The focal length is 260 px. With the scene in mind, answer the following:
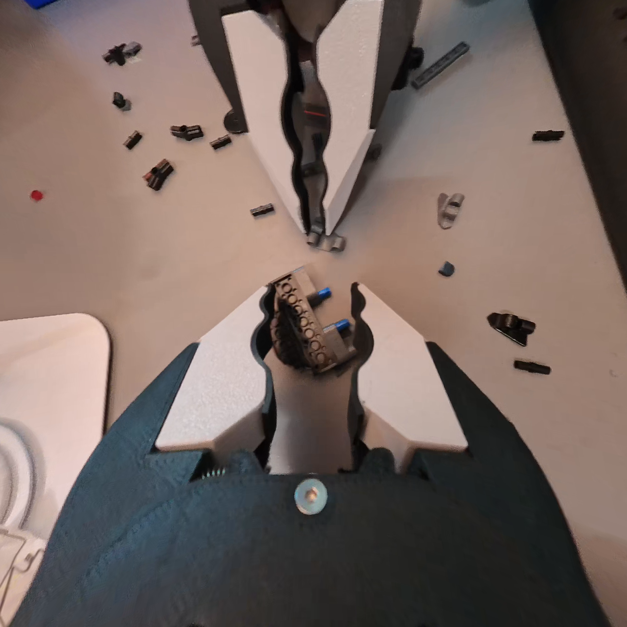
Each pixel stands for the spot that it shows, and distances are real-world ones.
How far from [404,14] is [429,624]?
169 mm

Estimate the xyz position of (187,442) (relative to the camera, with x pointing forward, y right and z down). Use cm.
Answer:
(6.2, -3.0, 3.0)

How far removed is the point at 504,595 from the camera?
38 mm

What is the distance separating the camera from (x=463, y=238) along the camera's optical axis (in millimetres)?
168

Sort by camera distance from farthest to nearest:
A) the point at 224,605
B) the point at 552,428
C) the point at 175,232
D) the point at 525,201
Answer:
the point at 175,232
the point at 525,201
the point at 552,428
the point at 224,605

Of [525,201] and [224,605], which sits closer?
[224,605]

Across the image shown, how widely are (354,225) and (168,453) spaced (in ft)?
0.534

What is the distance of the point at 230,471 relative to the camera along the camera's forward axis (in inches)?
2.22

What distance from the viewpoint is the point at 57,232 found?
0.211m

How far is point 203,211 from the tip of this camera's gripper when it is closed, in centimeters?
11.3

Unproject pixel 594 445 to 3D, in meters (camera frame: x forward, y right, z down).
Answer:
(0.138, 0.147, 0.069)

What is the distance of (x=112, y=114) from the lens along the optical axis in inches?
8.96

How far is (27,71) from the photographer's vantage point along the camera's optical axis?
0.253 m

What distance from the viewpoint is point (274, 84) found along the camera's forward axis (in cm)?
12.0

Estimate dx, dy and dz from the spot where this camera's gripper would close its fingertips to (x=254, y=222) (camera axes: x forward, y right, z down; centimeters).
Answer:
(3.8, -4.2, -5.0)

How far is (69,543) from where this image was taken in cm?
4.7

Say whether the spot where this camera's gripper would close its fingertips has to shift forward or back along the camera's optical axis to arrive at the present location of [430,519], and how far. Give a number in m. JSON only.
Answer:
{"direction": "back", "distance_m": 0.106}

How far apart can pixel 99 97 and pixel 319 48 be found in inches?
9.55

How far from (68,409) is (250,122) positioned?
213 millimetres

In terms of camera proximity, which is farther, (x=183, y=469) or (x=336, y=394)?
(x=336, y=394)

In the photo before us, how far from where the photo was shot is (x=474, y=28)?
0.197 m

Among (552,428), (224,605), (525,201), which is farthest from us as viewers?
(525,201)

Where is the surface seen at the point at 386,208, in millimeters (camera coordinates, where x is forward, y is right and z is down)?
(179, 50, -72)

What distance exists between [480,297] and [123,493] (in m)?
0.182

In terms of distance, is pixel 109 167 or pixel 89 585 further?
pixel 109 167

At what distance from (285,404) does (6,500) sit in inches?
7.17

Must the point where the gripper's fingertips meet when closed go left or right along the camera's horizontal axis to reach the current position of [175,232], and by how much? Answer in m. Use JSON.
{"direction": "left", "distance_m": 0.103}
